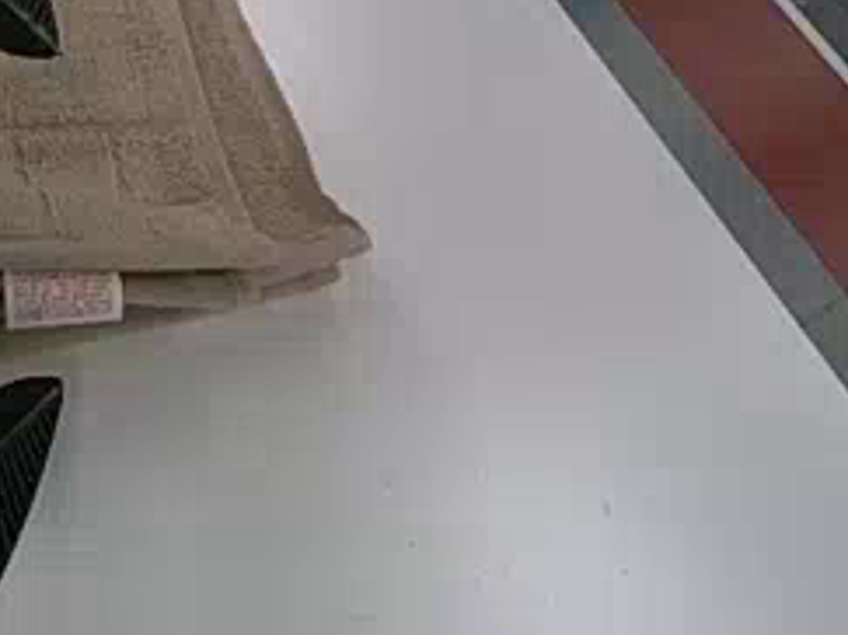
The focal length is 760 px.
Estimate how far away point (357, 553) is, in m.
0.216
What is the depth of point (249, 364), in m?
0.233
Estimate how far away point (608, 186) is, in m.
0.345
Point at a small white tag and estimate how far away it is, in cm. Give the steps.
Position in the image: (54, 298)
Endpoints: (5, 301), (120, 301)
Apparent size = 120 - 5 = 115 px
Physical size ~ 2.8 cm
Distance from the camera = focal length * physical size / apparent size = 760 * 2.8 / 115 = 18.5 cm
